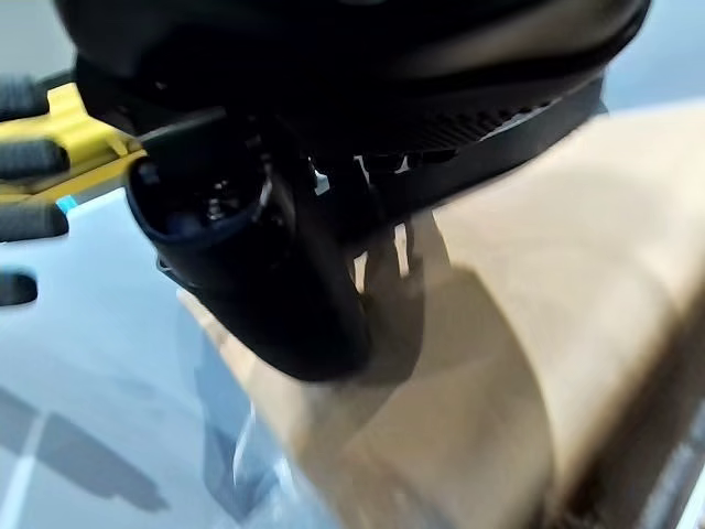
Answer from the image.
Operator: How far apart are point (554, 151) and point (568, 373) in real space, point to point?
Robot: About 9.6 centimetres
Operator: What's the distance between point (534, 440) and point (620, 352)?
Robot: About 5.1 centimetres
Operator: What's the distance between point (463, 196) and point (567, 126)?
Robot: About 3.9 centimetres
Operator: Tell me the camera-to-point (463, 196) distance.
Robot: About 12.1 centimetres
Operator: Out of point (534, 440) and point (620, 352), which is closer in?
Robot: Point (534, 440)
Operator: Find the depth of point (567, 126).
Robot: About 11.1 centimetres
